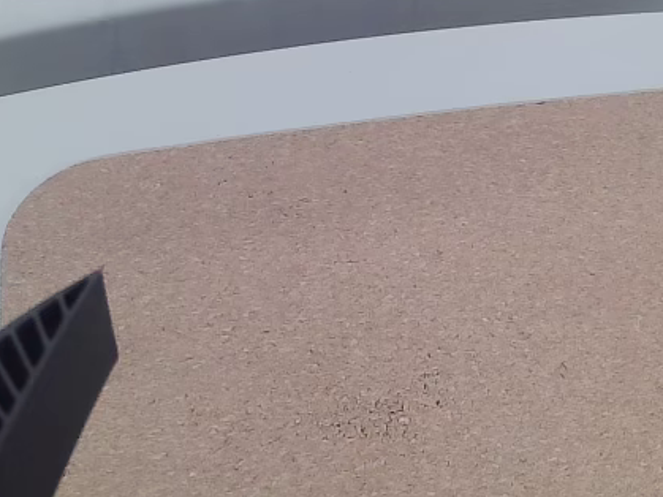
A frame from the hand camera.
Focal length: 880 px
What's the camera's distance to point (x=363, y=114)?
34.4 cm

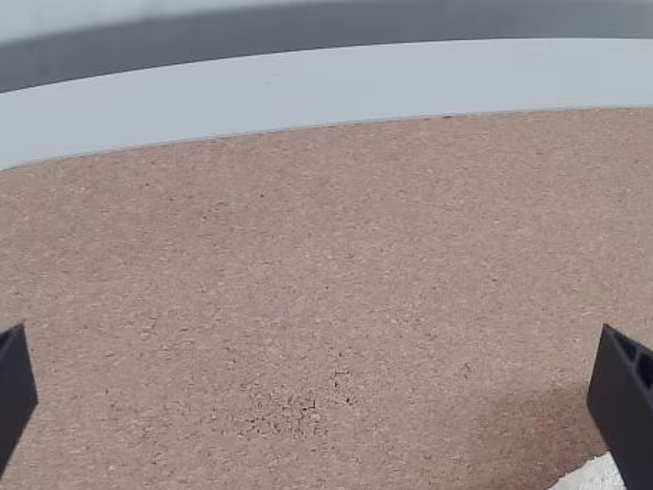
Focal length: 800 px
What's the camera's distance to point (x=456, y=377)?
27.4 cm

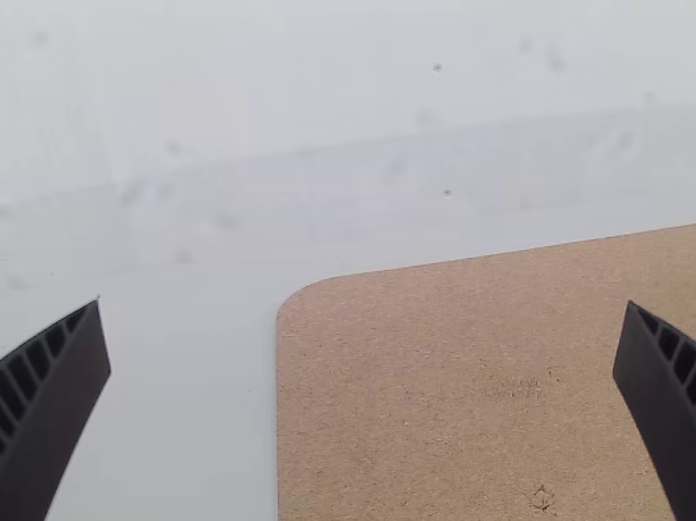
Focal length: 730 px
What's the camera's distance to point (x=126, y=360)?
42.7 cm

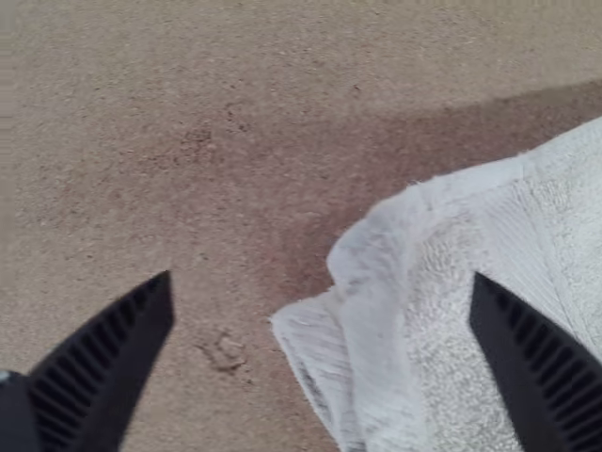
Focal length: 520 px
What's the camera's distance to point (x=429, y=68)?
19.3 cm

